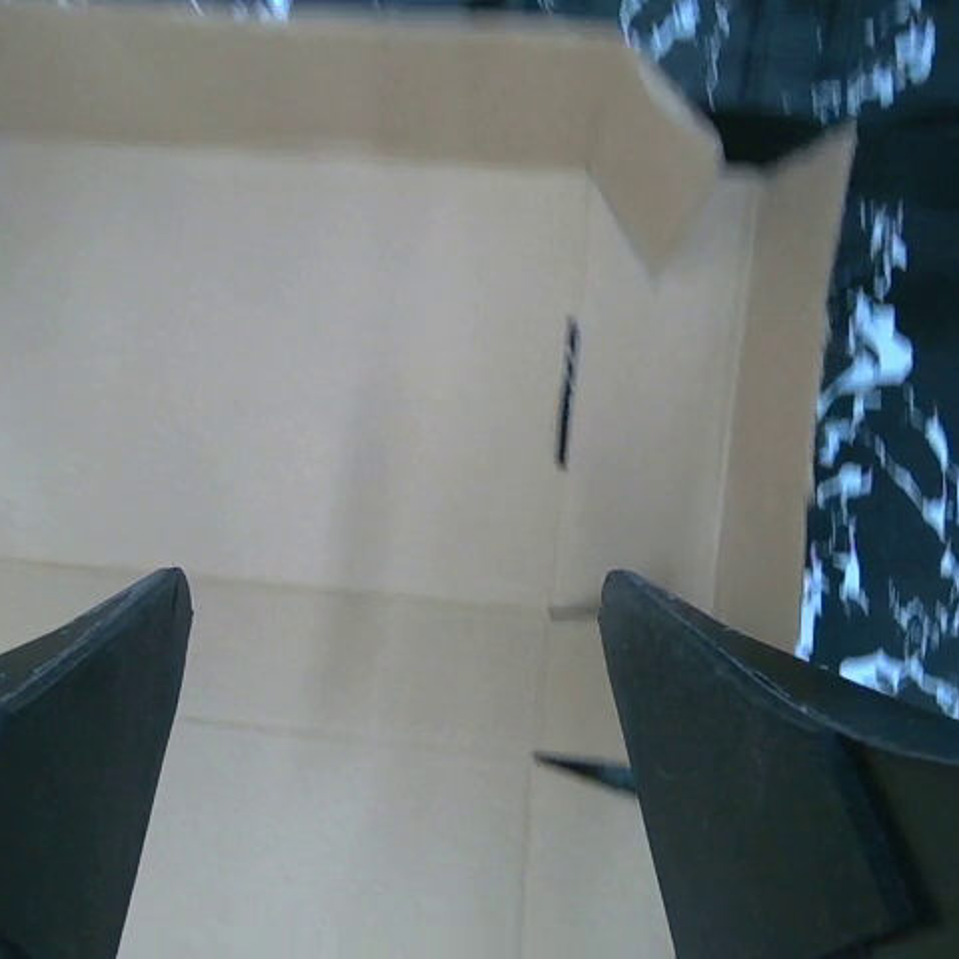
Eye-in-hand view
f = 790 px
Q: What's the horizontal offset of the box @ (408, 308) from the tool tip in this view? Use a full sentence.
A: With respect to the gripper tips, the lateral displacement of the box @ (408, 308) is 0.6 centimeters right.
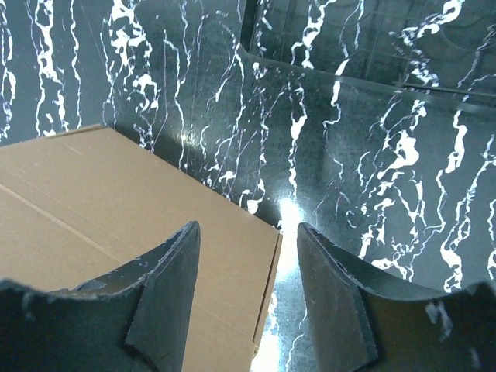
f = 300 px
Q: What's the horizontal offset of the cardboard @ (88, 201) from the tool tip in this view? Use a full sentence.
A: With respect to the gripper tips, the lateral displacement of the cardboard @ (88, 201) is 12.9 centimeters left.
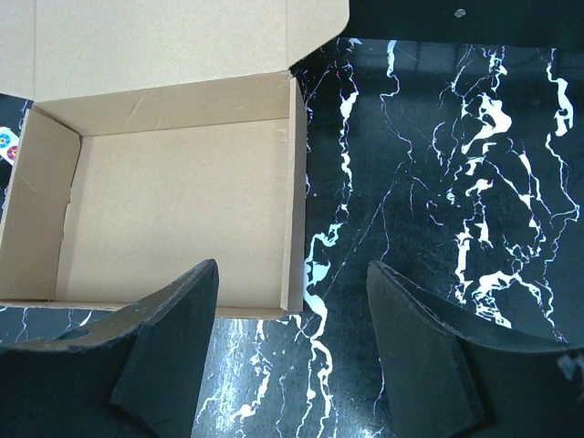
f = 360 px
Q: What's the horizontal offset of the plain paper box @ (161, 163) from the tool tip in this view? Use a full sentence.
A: With respect to the gripper tips, the lateral displacement of the plain paper box is 13.4 centimeters left.
